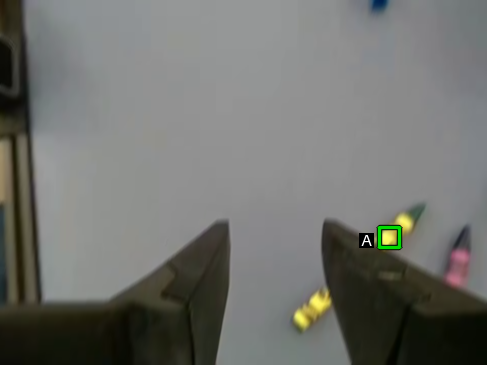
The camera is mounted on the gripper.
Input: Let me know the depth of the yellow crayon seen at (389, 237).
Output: approx. 6.6 in
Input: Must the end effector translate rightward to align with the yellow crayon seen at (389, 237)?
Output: yes
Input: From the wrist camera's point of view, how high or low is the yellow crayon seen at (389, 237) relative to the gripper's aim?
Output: down 1.2 in
